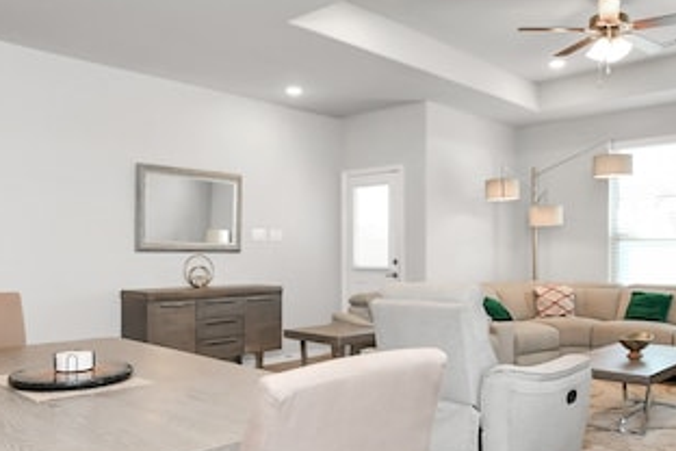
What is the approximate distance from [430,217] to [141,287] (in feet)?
8.92

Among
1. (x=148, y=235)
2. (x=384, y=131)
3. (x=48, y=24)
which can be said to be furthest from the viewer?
(x=384, y=131)

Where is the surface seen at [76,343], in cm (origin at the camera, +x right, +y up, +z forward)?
(-115, -53, 292)

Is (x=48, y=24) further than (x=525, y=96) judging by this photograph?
No

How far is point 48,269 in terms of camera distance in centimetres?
501

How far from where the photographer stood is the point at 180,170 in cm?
577

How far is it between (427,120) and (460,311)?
3759mm

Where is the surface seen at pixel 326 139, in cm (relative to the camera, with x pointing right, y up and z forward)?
(-10, 93, 697)

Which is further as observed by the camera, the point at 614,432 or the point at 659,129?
the point at 659,129

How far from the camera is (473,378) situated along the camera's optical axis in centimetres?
280

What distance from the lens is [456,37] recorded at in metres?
5.30

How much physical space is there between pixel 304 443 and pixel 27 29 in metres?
4.44

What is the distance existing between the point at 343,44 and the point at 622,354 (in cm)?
298

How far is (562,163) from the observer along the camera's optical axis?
698 centimetres

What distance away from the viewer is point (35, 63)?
503cm

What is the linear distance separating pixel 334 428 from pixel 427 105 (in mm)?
5489

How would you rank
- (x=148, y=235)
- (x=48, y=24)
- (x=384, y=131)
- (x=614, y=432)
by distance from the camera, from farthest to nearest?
(x=384, y=131) → (x=148, y=235) → (x=48, y=24) → (x=614, y=432)

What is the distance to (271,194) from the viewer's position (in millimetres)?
6461

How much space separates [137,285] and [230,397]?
3982mm

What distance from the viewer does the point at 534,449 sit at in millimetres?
2799

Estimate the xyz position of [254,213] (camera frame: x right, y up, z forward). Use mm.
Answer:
(-788, 109, 6313)

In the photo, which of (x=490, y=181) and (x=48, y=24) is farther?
(x=490, y=181)

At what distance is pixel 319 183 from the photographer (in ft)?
22.6
